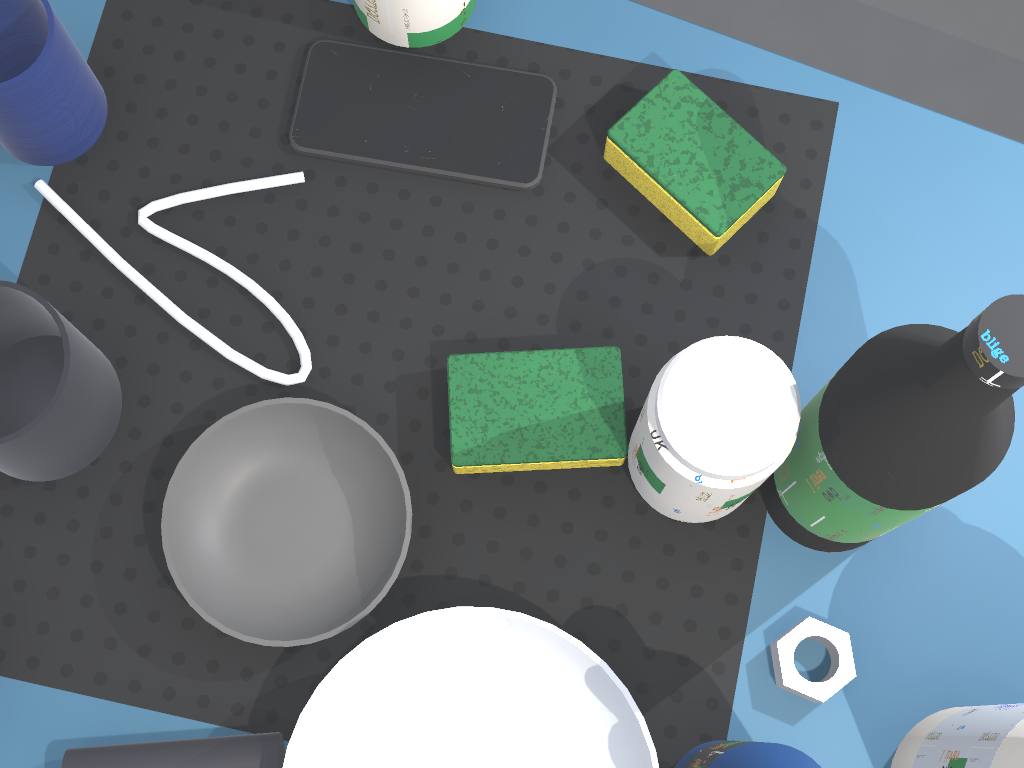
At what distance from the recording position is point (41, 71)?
28.90 inches

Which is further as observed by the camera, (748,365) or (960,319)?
(960,319)

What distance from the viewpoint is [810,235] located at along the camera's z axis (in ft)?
2.668

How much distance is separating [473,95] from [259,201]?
5.50 inches

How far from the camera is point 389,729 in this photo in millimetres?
737

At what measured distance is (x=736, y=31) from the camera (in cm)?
166.8

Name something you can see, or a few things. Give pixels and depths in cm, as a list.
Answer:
- phone (423, 115): 82.2 cm
- bowl (286, 522): 76.8 cm

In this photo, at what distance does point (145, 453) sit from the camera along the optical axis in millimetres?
781

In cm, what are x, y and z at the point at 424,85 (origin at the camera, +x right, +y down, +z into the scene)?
(-5.1, -17.6, 82.6)

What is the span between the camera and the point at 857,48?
5.456 ft

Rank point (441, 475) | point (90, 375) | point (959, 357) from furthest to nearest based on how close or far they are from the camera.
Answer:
point (441, 475) > point (90, 375) > point (959, 357)

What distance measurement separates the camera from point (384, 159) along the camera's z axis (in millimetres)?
815

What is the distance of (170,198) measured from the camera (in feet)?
2.661

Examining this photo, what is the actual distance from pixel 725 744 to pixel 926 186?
35.3cm

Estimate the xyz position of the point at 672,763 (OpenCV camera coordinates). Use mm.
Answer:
(85, 200, 742)

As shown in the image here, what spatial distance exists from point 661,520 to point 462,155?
239 mm

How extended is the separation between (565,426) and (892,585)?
19.9cm

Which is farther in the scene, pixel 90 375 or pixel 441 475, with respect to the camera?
pixel 441 475
